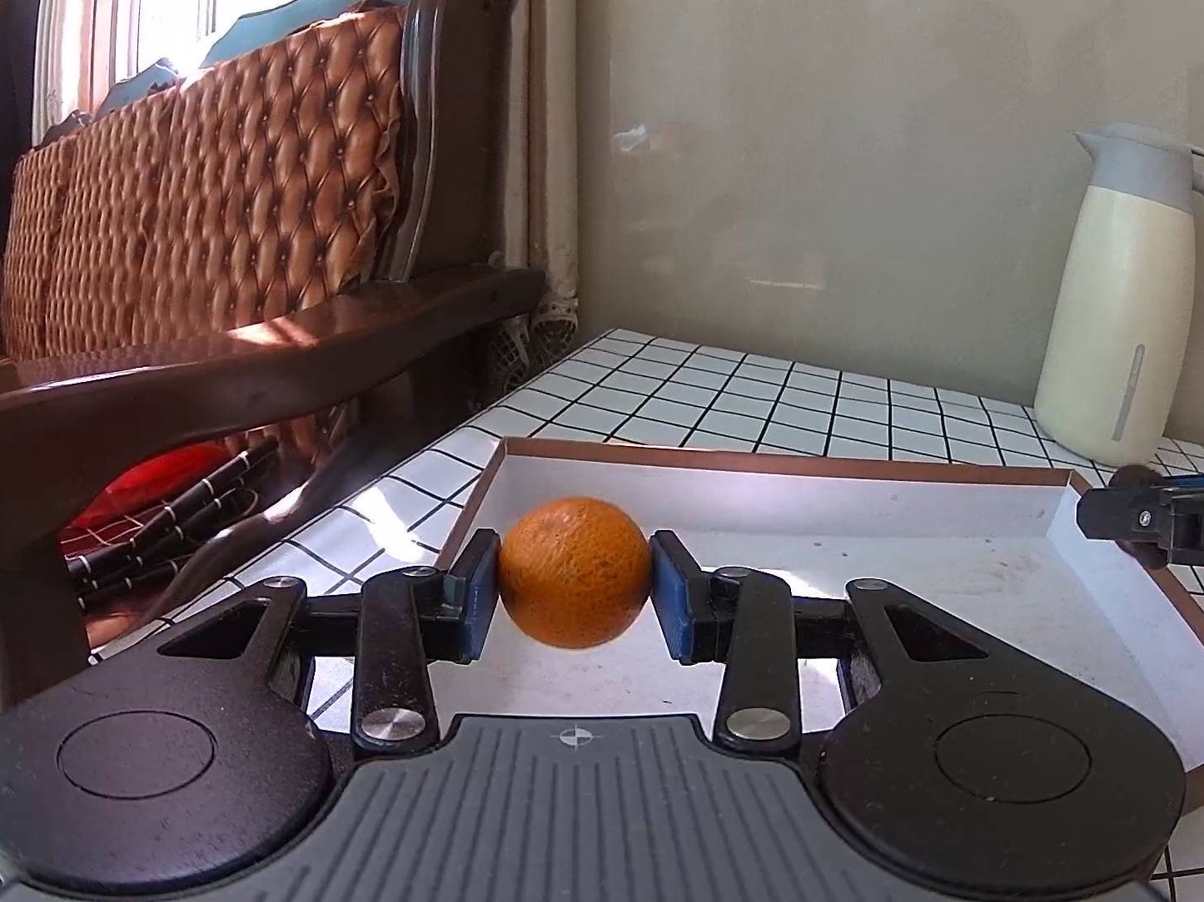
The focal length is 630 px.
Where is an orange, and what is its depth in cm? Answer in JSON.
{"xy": [575, 572], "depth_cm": 12.7}
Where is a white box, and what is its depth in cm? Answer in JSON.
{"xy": [944, 578], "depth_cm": 26.3}
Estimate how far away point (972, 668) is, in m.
0.063
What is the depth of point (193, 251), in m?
0.638
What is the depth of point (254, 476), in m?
0.526
